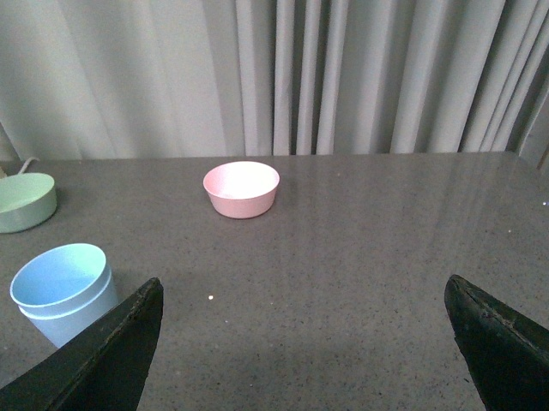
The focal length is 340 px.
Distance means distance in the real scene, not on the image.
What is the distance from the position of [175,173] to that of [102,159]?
0.184m

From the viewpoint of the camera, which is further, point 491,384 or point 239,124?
point 239,124

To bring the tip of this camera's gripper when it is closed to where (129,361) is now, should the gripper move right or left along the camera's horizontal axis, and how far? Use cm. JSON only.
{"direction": "left", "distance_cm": 4.2}

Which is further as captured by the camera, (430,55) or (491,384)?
(430,55)

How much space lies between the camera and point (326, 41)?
0.602m

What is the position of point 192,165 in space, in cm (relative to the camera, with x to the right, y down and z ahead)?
(-16.6, -8.8, 68.9)

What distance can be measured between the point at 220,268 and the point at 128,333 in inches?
14.37

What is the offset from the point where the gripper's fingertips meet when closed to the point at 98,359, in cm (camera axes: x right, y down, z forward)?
(-4.3, 0.8, -3.3)

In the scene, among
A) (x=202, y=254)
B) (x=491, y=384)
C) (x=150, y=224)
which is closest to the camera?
(x=491, y=384)

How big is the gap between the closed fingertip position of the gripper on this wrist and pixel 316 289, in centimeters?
31.6

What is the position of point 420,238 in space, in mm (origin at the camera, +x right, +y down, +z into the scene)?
(207, 41, 483)

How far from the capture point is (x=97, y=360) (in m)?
0.068

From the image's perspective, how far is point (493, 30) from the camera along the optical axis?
0.569 meters

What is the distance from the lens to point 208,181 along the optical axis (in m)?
0.549

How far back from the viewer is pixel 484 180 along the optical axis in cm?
62.3

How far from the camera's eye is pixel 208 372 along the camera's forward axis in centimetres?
32.0

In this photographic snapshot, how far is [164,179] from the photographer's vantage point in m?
0.642

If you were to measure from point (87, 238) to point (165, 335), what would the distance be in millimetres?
230

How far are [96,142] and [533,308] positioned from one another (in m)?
0.782

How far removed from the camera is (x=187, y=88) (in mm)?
644

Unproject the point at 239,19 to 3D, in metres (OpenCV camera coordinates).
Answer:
(-0.058, -0.315, 0.561)

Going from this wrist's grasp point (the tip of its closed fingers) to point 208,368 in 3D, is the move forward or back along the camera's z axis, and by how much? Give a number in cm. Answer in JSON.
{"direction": "forward", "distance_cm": 22.3}

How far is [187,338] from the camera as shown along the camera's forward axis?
35.1 cm

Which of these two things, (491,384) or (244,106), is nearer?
(491,384)

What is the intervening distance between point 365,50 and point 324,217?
0.327 metres

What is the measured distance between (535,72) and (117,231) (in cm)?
77.2

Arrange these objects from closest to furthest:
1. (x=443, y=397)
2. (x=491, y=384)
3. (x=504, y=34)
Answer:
(x=491, y=384) → (x=443, y=397) → (x=504, y=34)
